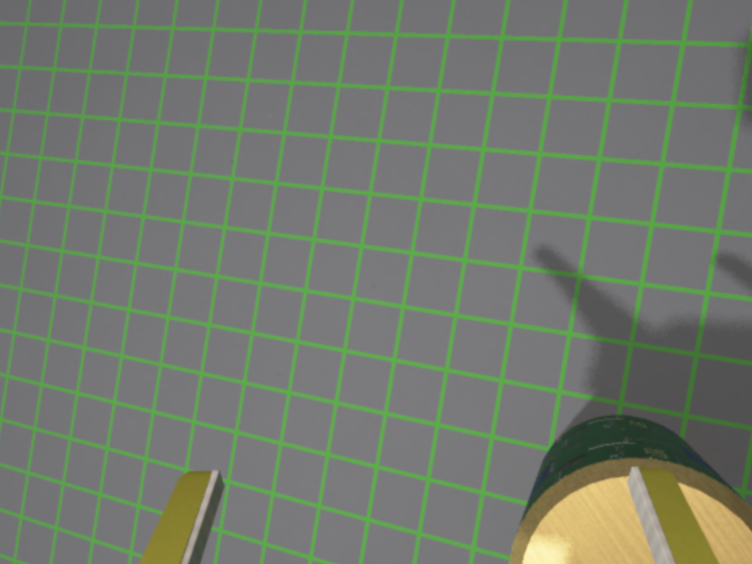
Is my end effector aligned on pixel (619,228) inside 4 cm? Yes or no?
no
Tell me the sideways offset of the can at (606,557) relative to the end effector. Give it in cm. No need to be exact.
5 cm to the right
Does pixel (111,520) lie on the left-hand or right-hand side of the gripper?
left
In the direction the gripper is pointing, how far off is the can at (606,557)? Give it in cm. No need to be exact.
~3 cm
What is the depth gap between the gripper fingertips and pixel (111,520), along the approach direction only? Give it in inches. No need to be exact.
~6 in
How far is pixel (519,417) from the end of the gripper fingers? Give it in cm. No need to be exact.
~19 cm
